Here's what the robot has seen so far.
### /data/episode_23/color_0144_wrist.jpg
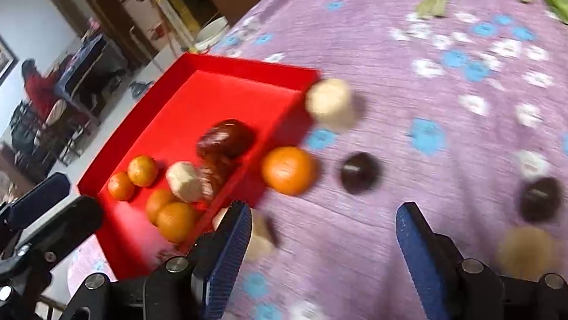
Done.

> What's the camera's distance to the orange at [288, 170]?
194 mm
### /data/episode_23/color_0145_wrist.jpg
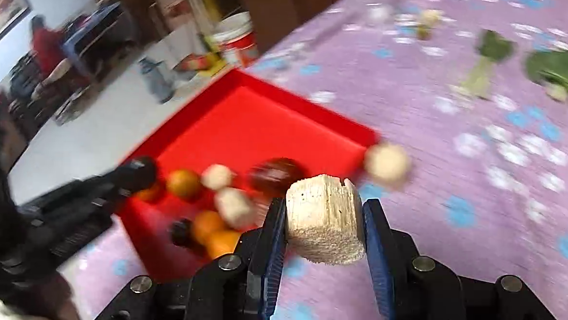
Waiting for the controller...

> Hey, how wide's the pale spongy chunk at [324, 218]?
30 mm
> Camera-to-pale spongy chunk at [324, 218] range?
102 mm
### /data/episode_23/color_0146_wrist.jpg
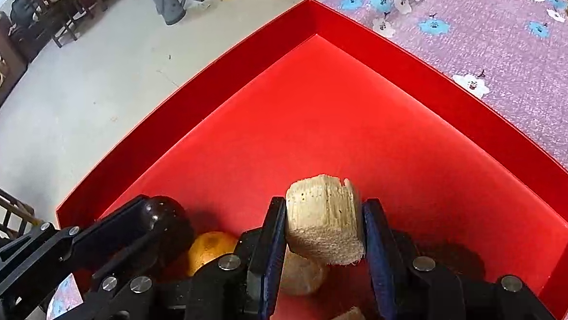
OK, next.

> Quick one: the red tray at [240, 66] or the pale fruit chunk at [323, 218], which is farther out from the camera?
the red tray
